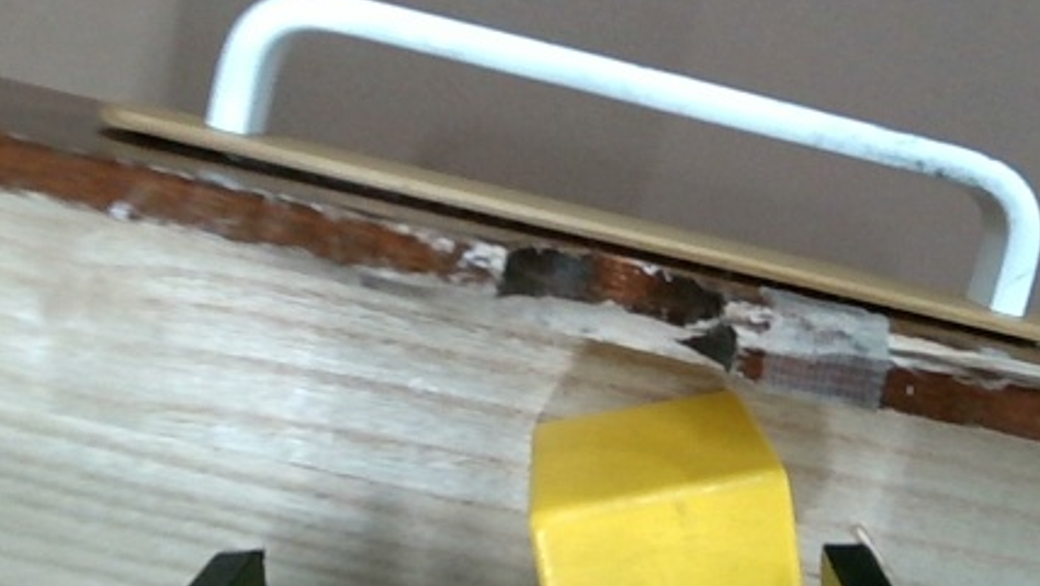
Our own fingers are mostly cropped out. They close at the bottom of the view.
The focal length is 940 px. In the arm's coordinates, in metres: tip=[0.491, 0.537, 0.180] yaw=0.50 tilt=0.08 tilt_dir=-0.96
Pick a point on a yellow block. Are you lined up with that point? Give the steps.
Yellow block: at (664, 533)
Spot straight below the gripper: (548, 541)
Offset right in the picture ≈ 0.021 m
Offset up in the picture ≈ 0.001 m
Picture right, in the arm's axes = (cos(yaw), sin(yaw)) = (cos(0.50), sin(0.50)) = (0.878, 0.479)
Picture up, in the arm's axes = (-sin(yaw), cos(yaw)) = (-0.479, 0.878)
Move = offset right · picture right + offset up · picture up = 0.021 · (0.878, 0.479) + 0.001 · (-0.479, 0.878) = (0.018, 0.011) m
Target = tip + move = (0.491, 0.537) + (0.018, 0.011) = (0.509, 0.548) m
Length of the move = √(0.018² + 0.011²) = 0.021 m
Lined up (within 0.02 m)? 0.021 ≥ 0.02, so no
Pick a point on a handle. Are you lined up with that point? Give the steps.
Handle: at (266, 30)
Spot straight below the gripper: (548, 541)
Offset right in the picture ≈ -0.052 m
Offset up in the picture ≈ 0.092 m
Picture right, in the arm's axes = (cos(yaw), sin(yaw)) = (cos(0.50), sin(0.50)) = (0.878, 0.479)
Picture up, in the arm's axes = (-sin(yaw), cos(yaw)) = (-0.479, 0.878)
Move = offset right · picture right + offset up · picture up = -0.052 · (0.878, 0.479) + 0.092 · (-0.479, 0.878) = (-0.090, 0.056) m
Target = tip + move = (0.491, 0.537) + (-0.090, 0.056) = (0.401, 0.593) m
Length of the move = √((-0.090)² + 0.056²) = 0.106 m
Lined up (within 0.02 m)? 0.106 ≥ 0.02, so no
